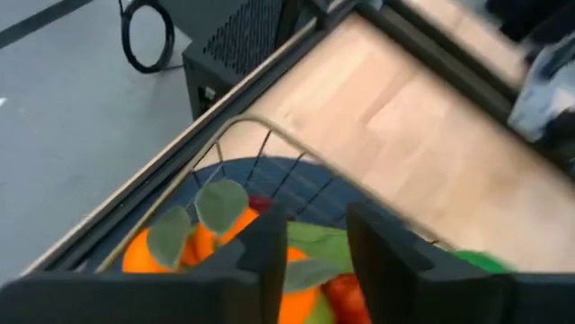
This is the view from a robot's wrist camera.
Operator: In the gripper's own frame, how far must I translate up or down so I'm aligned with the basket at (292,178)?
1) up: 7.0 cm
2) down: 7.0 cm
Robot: 2)
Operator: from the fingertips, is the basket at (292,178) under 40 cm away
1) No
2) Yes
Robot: 2)
